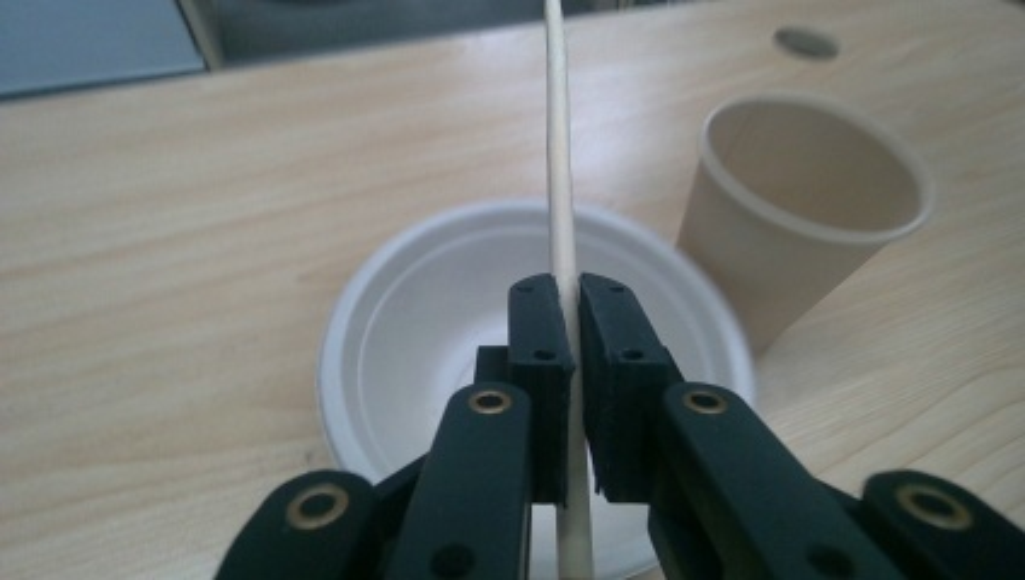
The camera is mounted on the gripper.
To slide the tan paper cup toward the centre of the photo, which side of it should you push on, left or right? Right
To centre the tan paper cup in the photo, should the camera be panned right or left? Right
